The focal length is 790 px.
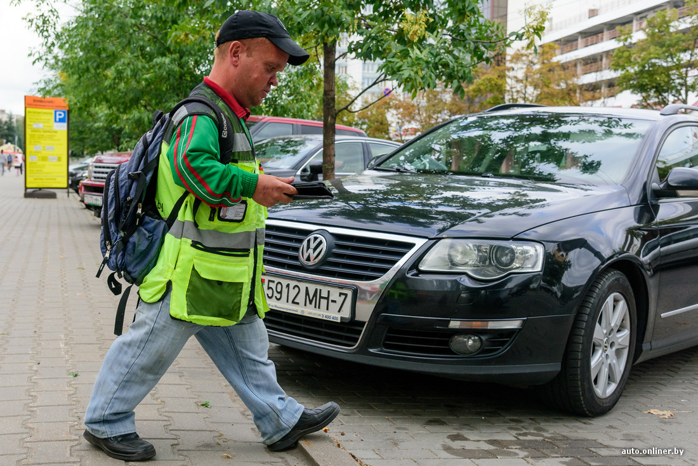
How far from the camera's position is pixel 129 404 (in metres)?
3.06

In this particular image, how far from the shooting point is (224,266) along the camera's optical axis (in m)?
2.96

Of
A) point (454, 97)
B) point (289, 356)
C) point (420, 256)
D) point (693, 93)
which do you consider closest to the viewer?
point (420, 256)

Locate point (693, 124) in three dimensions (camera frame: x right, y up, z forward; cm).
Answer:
(239, 76, 548)

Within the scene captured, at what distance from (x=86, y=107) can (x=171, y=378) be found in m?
16.3

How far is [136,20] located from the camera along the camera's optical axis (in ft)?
53.1

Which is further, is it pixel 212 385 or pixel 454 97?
pixel 454 97

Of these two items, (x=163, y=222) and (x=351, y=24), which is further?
(x=351, y=24)

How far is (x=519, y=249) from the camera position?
3.79 m

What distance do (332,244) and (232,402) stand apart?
98cm

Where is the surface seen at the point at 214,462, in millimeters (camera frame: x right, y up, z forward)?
(-551, -943, 3248)

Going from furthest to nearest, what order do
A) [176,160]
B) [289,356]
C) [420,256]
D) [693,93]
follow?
[693,93] > [289,356] > [420,256] > [176,160]

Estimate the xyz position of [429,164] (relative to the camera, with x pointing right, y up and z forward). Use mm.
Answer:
(563, 479, 5547)

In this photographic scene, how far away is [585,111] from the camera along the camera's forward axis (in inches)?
216

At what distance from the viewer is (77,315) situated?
6375mm

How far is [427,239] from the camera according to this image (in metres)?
3.84

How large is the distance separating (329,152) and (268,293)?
4864 mm

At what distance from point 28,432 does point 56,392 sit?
66cm

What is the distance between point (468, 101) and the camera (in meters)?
41.1

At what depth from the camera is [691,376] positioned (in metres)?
5.44

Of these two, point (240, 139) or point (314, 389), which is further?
point (314, 389)

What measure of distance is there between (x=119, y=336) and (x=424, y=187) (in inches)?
87.0

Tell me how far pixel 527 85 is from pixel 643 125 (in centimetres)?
3110
